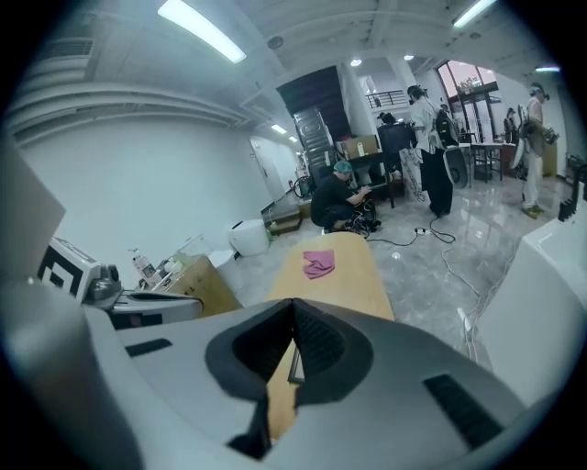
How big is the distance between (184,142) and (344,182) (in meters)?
2.347

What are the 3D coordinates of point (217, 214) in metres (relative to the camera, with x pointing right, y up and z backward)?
(-1.166, 0.301, -2.015)

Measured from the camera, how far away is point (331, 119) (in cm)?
286.1

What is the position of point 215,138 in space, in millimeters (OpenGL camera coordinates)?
(-1472, 1825, -2142)

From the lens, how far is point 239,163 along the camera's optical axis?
108.69 inches

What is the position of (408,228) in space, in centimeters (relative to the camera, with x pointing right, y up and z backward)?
(130.9, 6.1, -129.0)

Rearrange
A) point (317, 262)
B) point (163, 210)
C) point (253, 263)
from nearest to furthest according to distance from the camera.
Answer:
point (317, 262), point (163, 210), point (253, 263)

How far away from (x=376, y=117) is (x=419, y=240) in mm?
2670

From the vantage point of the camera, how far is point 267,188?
3.702m

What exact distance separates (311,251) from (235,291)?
109.8cm

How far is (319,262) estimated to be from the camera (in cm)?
66.0

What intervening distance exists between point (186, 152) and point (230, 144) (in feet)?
4.014

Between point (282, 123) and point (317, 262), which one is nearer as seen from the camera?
point (317, 262)

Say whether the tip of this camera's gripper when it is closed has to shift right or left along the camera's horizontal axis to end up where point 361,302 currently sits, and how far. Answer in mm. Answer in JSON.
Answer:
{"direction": "right", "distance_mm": 248}

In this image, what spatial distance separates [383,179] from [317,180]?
48.20 inches

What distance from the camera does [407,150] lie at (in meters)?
1.508

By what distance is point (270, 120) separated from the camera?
319.5 centimetres

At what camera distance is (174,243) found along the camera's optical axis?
1324 millimetres

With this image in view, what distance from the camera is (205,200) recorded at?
184.2 centimetres

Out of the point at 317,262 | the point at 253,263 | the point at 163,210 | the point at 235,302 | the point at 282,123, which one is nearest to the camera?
the point at 317,262

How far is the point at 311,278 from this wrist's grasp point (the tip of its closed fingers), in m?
0.545

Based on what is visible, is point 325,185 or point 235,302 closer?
point 235,302

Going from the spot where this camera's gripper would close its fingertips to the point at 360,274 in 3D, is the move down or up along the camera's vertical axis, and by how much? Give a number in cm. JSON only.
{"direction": "down", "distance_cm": 11.6}

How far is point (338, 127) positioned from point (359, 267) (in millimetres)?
4036

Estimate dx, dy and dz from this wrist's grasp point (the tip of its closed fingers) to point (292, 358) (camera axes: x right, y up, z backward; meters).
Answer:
(0.007, -0.322, -0.227)

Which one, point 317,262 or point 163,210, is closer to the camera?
point 317,262

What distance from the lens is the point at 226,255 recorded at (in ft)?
4.569
